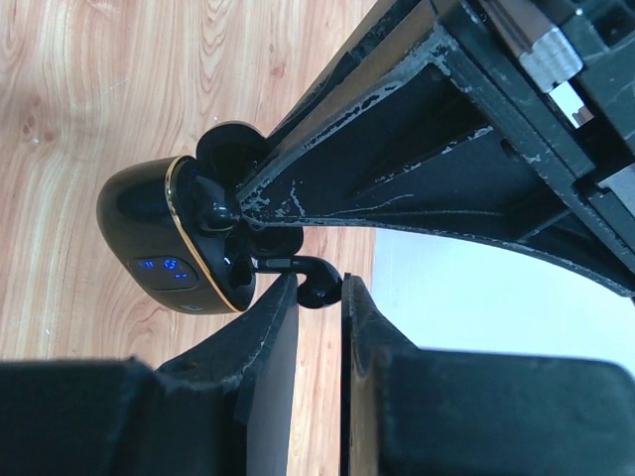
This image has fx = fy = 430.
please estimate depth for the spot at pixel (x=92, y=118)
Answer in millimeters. I'd say 257 mm.
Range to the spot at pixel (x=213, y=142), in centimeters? The spot at pixel (x=213, y=142) sits about 12.1 cm away.
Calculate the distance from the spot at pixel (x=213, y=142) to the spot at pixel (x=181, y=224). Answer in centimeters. That's roughly 2.7 cm.
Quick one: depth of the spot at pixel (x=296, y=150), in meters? 0.110 m.
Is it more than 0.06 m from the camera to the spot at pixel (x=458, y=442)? Nope
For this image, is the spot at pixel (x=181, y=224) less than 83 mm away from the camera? Nope
